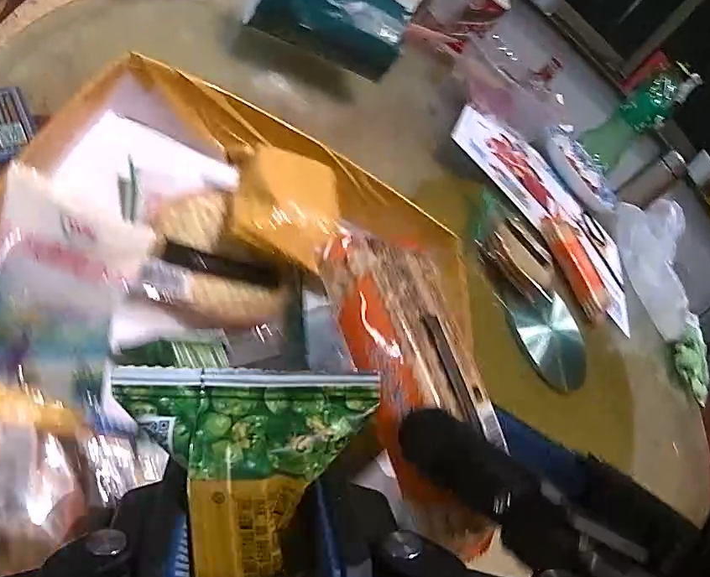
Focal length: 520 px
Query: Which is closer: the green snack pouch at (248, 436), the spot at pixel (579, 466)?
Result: the green snack pouch at (248, 436)
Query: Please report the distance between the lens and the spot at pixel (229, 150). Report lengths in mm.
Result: about 283 millimetres
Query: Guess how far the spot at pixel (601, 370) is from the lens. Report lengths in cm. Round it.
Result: about 49 centimetres
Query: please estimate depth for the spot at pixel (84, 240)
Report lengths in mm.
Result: about 177 millimetres
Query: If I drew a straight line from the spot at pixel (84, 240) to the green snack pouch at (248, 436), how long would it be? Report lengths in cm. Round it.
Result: about 13 centimetres
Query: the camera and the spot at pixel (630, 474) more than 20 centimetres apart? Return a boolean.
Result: true
